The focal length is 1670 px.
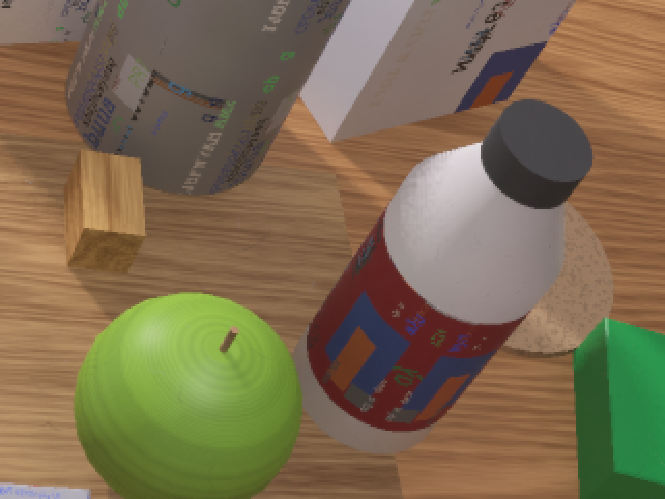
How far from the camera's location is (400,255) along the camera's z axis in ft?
1.63

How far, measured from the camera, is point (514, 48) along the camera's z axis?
651 millimetres

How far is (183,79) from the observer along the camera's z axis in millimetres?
542

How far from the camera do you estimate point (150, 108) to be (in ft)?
1.82
